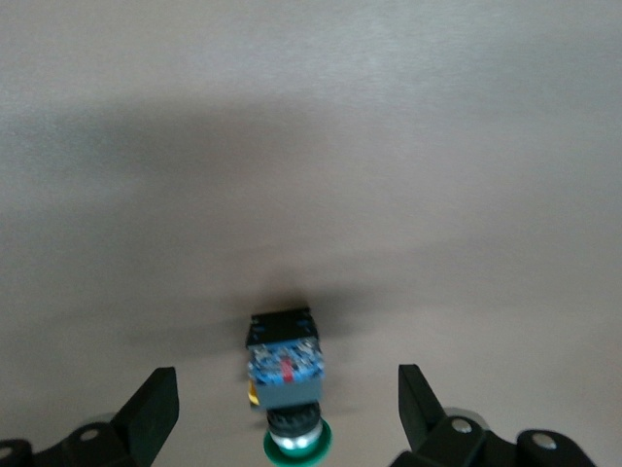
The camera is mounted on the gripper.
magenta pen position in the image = not in view
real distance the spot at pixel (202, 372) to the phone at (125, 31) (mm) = phone not found
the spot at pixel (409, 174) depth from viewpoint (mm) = 176
